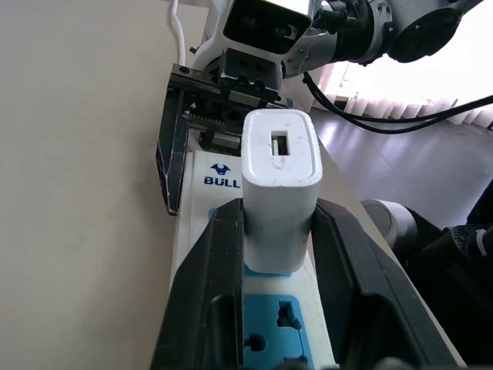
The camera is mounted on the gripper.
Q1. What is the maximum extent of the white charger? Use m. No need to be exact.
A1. 0.06 metres

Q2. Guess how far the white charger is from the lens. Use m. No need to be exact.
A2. 0.08 metres

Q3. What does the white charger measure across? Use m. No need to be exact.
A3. 0.02 metres

